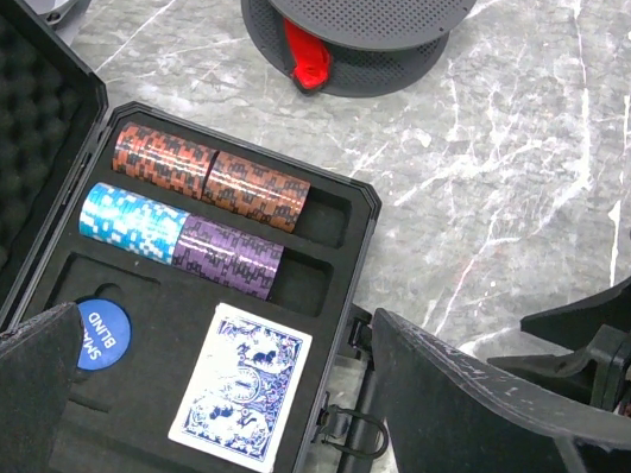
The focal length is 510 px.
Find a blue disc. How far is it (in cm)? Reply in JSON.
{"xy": [105, 317], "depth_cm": 33.6}
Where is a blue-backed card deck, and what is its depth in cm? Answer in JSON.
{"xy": [231, 416], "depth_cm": 32.0}
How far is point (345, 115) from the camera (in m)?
0.450
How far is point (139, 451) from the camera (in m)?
0.322
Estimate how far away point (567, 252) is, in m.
0.430
